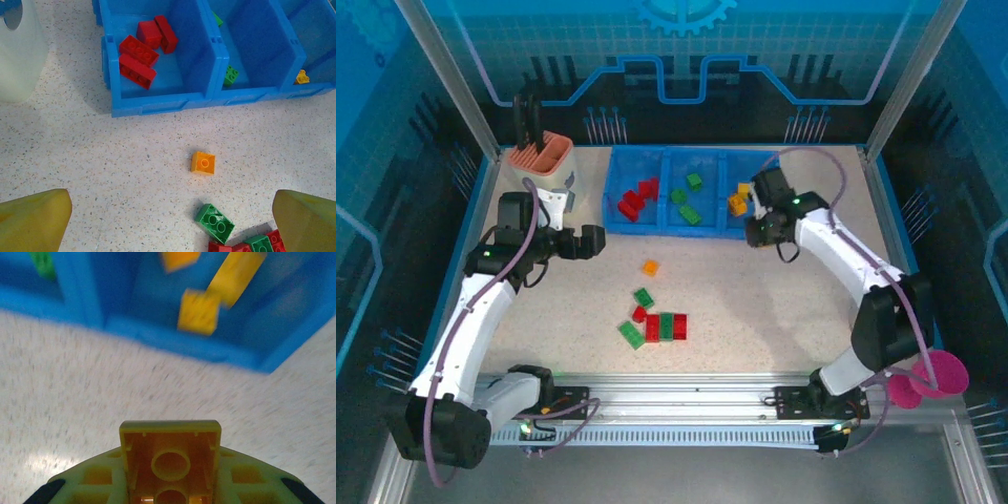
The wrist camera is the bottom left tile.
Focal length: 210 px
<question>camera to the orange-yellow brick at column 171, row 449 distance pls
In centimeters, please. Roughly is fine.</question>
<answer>Roughly 7 cm from the viewpoint.</answer>
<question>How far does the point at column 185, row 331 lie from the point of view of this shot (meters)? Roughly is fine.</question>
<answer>Close to 0.18 m.</answer>
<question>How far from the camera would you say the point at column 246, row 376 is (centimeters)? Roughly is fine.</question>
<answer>22 cm, roughly.</answer>
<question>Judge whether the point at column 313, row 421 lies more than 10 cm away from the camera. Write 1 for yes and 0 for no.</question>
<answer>1</answer>
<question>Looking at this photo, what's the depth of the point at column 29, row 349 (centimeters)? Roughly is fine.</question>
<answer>That's 22 cm.</answer>
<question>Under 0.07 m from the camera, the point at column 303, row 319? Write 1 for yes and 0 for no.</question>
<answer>0</answer>
